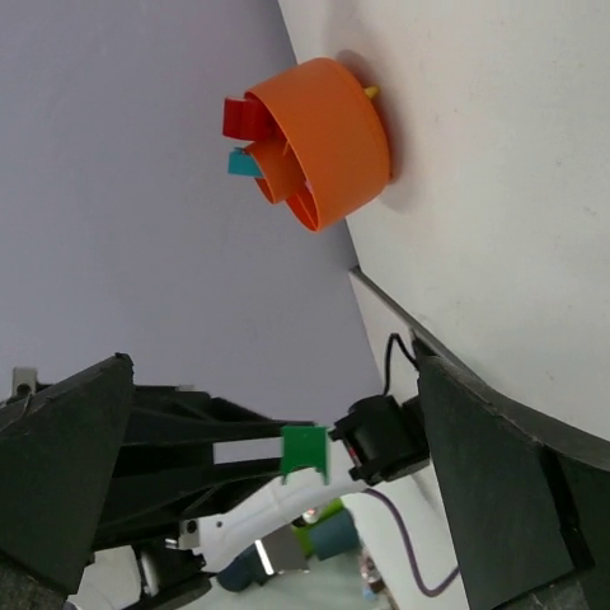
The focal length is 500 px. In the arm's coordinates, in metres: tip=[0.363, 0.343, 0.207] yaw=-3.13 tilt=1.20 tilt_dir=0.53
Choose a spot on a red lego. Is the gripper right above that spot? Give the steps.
Red lego: pixel (247, 120)
Spot straight below the gripper: right of the picture
Error right in the picture ≈ -0.228 m
Error up in the picture ≈ -0.241 m
Picture right, in the arm's axes = (cos(yaw), sin(yaw)) = (cos(-3.13), sin(-3.13)) = (-1.000, -0.012)
Picture up, in the arm's axes = (-sin(yaw), cos(yaw)) = (0.012, -1.000)
Move = error right × picture right + error up × picture up = -0.228 × (-1.000, -0.012) + (-0.241) × (0.012, -1.000) = (0.225, 0.244) m
Goal = tip + move = (0.363, 0.343) + (0.225, 0.244) = (0.588, 0.587) m
Distance to move = √(0.225² + 0.244²) = 0.332 m
Lined up (within 0.02 m)? 0.332 ≥ 0.02, so no
